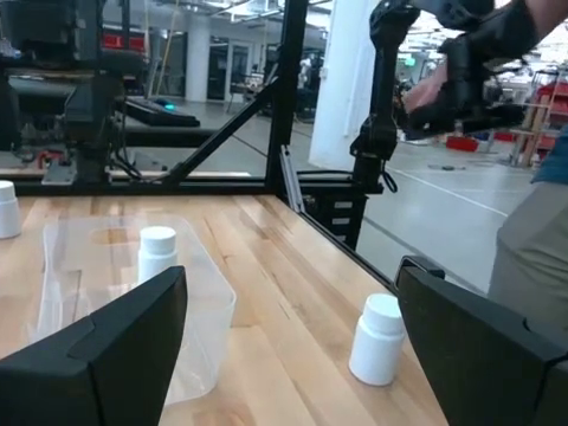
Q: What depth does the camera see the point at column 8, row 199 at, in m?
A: About 0.404 m.
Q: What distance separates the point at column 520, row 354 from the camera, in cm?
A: About 6.5 cm.
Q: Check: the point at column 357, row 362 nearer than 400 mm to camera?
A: Yes.
